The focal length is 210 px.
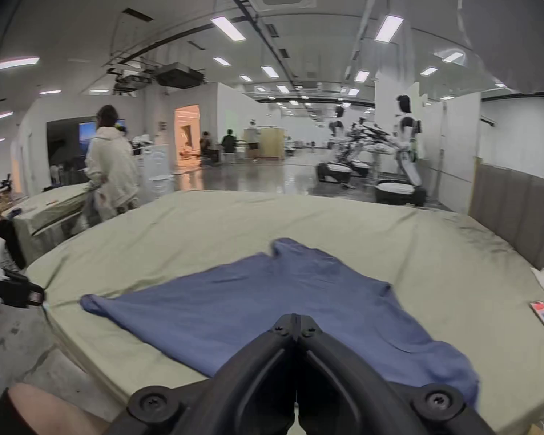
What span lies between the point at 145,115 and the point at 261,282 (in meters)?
8.648

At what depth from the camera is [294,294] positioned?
40.6 cm

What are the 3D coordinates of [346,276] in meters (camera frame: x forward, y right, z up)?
(0.453, 0.175, -0.140)

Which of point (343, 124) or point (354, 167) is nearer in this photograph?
point (343, 124)

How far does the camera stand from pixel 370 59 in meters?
5.246

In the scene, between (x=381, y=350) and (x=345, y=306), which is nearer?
(x=381, y=350)

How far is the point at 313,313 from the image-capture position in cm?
34.2

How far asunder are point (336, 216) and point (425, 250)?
0.401 m

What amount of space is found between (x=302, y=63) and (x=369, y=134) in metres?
6.760

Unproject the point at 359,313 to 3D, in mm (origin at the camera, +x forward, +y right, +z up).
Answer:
(330, 159, -176)

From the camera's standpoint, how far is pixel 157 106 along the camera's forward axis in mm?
6484

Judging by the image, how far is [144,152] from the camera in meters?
2.351

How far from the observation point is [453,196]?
2258mm

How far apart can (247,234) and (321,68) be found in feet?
29.244

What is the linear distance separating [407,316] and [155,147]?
10.426 ft

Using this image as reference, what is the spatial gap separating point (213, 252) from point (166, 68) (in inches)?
289.88

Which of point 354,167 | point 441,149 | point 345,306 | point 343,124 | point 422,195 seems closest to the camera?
point 345,306

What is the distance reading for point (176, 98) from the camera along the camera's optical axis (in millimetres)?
6794

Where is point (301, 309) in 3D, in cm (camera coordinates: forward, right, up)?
(35.5, 5.2, -17.1)

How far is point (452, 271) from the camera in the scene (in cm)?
42.9

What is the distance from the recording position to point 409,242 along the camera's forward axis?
2.002 feet

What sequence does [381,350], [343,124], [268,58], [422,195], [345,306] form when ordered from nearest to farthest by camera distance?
1. [381,350]
2. [345,306]
3. [422,195]
4. [343,124]
5. [268,58]

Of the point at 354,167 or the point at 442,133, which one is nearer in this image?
the point at 442,133
